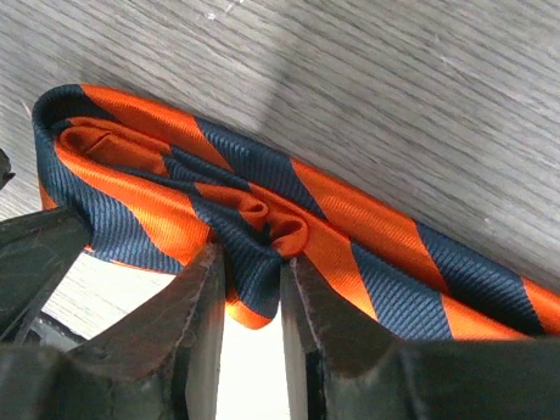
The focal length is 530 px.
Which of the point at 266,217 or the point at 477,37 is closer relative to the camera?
the point at 477,37

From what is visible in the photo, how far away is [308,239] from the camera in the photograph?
0.449 ft

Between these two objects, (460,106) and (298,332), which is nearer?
(298,332)

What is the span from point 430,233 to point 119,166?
3.23 inches

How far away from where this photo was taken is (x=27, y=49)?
0.149 meters

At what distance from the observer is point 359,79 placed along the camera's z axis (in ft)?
0.387

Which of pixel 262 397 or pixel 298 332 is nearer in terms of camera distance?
pixel 298 332

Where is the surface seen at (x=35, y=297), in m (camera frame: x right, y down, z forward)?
(-0.064, 0.023, 0.137)

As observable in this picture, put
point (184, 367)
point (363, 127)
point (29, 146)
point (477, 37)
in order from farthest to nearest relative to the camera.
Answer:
1. point (29, 146)
2. point (363, 127)
3. point (477, 37)
4. point (184, 367)

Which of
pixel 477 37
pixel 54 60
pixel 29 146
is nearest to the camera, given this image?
pixel 477 37

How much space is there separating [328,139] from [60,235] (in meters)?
0.073

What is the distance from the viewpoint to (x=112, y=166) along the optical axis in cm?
13.9

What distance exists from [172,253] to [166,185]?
0.020m

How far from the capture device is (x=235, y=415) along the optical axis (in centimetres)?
22.4

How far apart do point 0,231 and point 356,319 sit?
3.39 inches

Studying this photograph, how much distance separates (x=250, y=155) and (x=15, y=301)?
0.229 ft

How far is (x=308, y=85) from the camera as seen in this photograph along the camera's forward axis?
0.123m

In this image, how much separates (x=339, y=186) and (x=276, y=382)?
0.098m

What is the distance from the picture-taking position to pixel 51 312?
23.2 centimetres

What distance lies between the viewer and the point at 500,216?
12.5cm

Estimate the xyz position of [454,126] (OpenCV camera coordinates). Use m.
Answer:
(0.038, -0.019, 0.116)

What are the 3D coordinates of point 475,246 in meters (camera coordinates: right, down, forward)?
(0.048, 0.009, 0.132)

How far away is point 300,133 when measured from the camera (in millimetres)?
132
